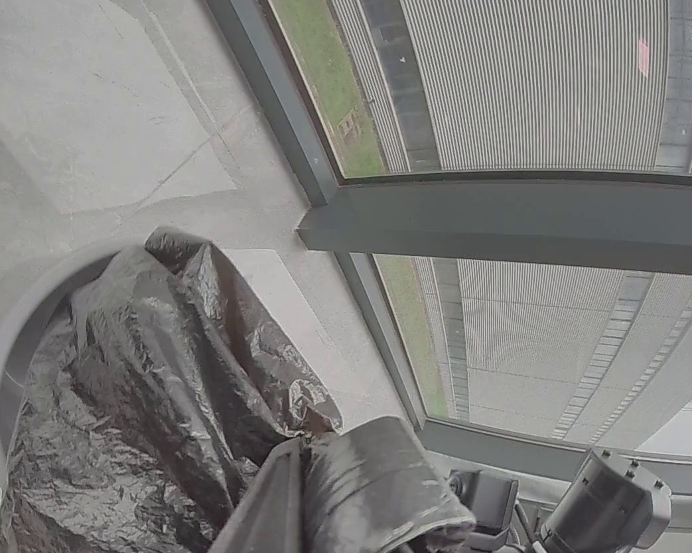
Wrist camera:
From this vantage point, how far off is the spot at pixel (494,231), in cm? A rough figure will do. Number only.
51
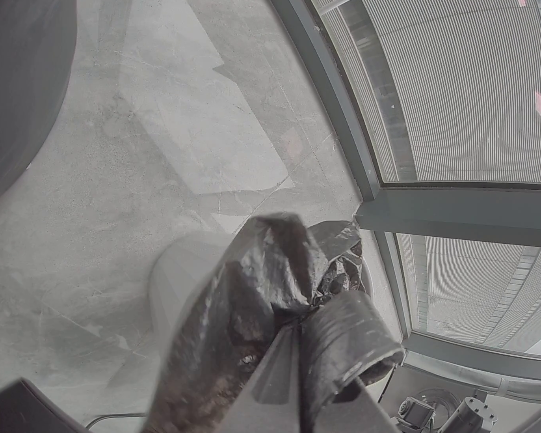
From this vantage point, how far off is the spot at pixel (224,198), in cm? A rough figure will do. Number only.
35
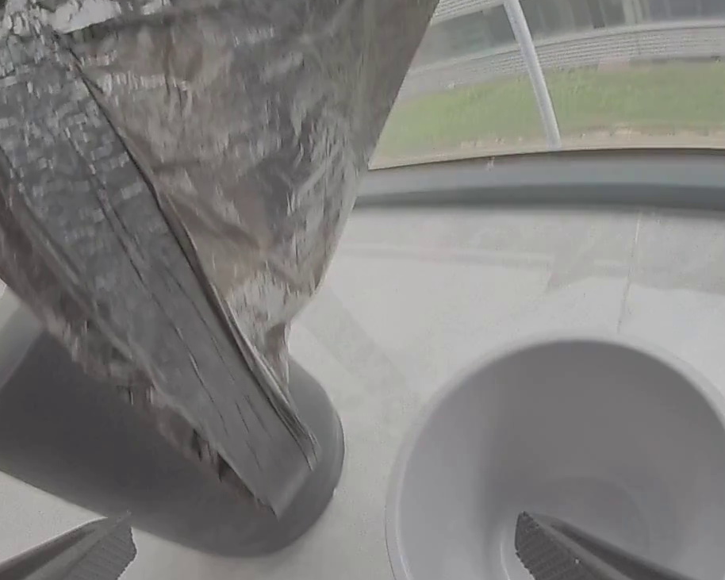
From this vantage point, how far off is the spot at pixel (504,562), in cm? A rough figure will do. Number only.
34
